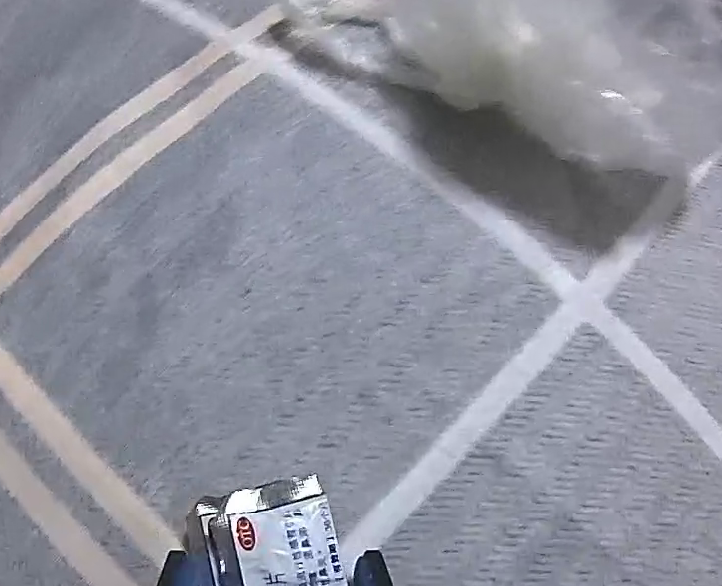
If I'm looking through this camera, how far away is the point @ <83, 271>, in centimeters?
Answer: 14.7 centimeters.
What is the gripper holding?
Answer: A silver and white packet
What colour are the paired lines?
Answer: Pale orange
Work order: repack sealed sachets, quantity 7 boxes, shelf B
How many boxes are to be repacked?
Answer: 7 boxes
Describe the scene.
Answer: A gripper's dark fingertips are visible at the bottom edge, with a silver and white packet between them. Below is a grey surface crossed by white lines and pairs of pale orange lines. At the top is a blurry, crumpled, translucent item that casts a dark shadow.
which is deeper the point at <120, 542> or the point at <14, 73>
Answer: The point at <14, 73>.
